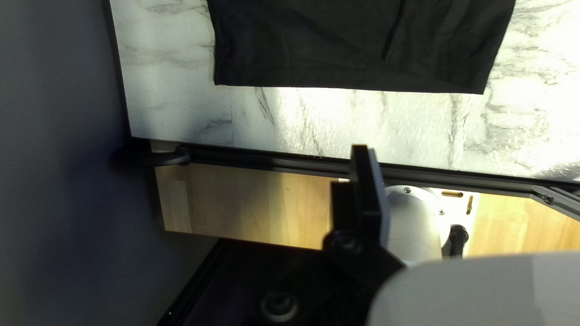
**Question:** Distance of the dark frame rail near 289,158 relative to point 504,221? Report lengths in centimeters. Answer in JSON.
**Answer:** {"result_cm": 30.5}

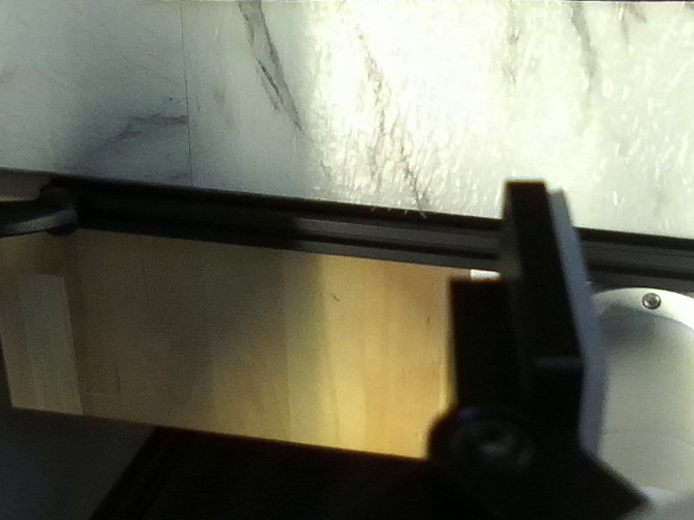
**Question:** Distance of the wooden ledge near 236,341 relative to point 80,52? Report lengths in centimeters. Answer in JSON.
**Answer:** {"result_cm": 18.5}

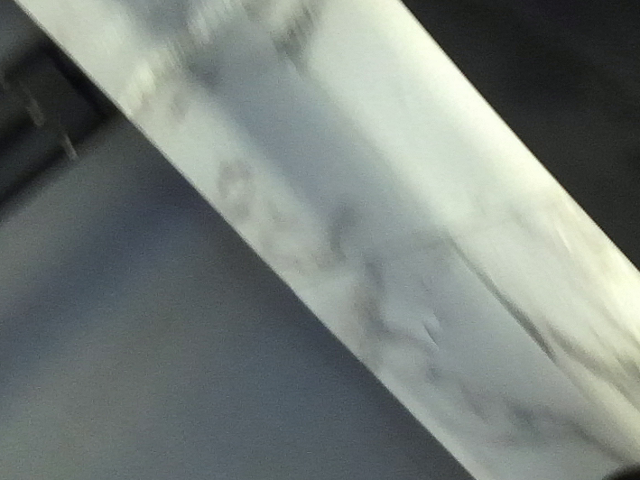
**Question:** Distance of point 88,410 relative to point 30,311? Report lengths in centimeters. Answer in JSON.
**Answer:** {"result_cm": 5.7}

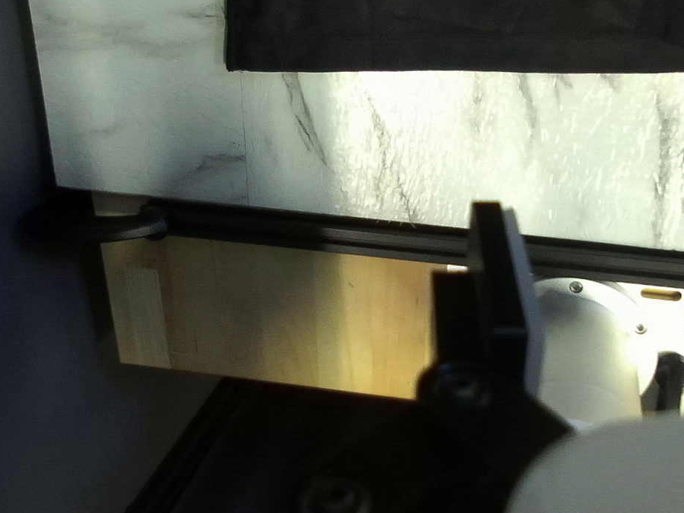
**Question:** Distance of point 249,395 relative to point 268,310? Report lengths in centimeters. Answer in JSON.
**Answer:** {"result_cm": 40.9}

